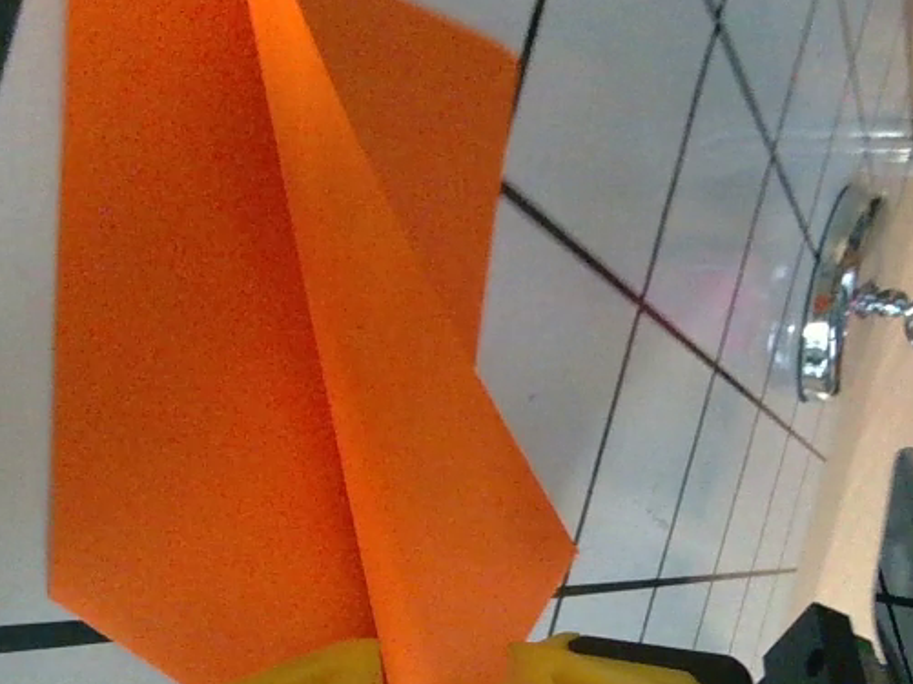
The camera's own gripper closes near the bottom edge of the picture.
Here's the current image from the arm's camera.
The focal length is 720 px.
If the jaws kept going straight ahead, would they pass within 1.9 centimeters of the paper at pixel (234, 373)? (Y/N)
N.
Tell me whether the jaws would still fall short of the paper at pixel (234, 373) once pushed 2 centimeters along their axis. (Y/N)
Y.
